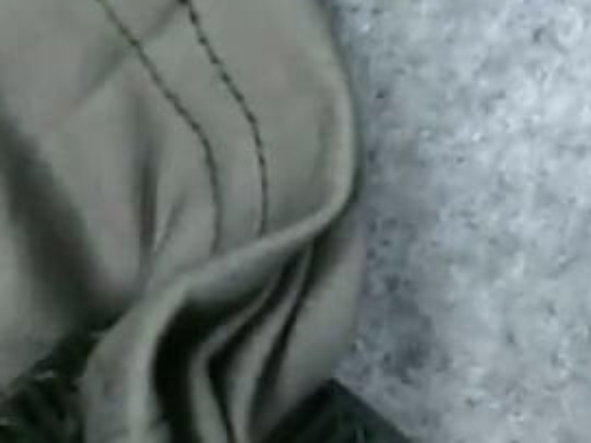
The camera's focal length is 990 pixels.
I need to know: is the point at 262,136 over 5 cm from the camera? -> yes
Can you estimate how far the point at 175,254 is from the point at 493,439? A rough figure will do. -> 5 cm
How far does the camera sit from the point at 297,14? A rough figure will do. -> 11 cm
